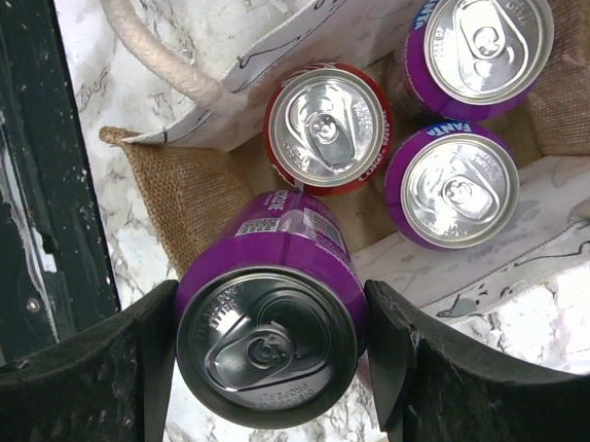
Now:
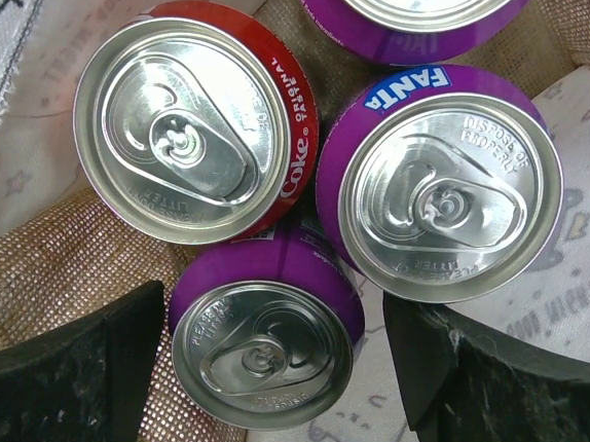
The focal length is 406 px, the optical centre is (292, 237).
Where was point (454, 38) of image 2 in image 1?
[478, 110]
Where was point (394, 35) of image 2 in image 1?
[451, 101]
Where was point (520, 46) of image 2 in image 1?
[513, 136]
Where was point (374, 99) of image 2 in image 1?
[431, 130]
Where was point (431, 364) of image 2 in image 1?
on the gripper
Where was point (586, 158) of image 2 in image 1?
[538, 199]
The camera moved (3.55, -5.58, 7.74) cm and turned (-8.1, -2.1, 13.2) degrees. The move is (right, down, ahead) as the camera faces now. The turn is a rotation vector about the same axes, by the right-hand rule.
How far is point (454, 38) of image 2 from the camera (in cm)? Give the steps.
In image 1: (478, 110)
Lens distortion: small
Without the rotation = (478, 110) rotated by (8.1, 2.1, -13.2) degrees = (465, -4)
Shift in y = -4 - 38 = -42 px
Pixels from centre = -4 - 237 = -241 px
Depth = (focal length * move down - pixels from centre * move ahead) / shift = (406 * (-5.58) - (-241) * 7.74) / (-42) = (-2265.48 - (-1865.34)) / (-42) = -400.14 / (-42) = 9.5 cm
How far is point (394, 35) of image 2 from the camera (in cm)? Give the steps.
In image 1: (451, 101)
Lens distortion: small
Without the rotation = (451, 101) rotated by (8.1, 2.1, -13.2) degrees = (434, -7)
Shift in y = -7 - 35 = -42 px
Pixels from centre = -7 - 237 = -244 px
Depth = (focal length * move down - pixels from centre * move ahead) / shift = (406 * (-5.58) - (-244) * 7.74) / (-42) = (-2265.48 - (-1888.56)) / (-42) = -376.92 / (-42) = 9.0 cm
